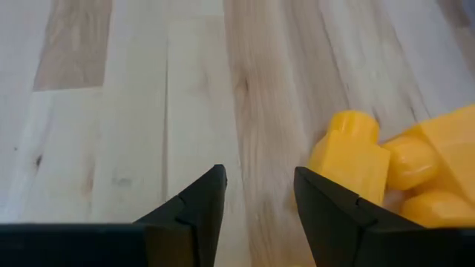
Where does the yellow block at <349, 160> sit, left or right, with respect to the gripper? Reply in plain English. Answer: Measured against the claw, the yellow block at <349, 160> lies right.
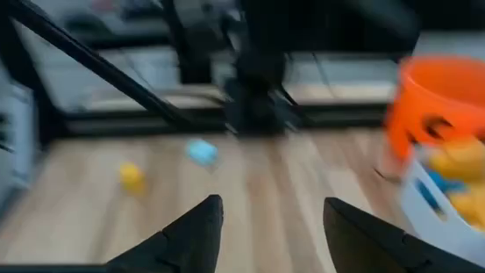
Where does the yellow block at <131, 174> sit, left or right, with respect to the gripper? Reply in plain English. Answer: Measured against the claw, the yellow block at <131, 174> lies left.
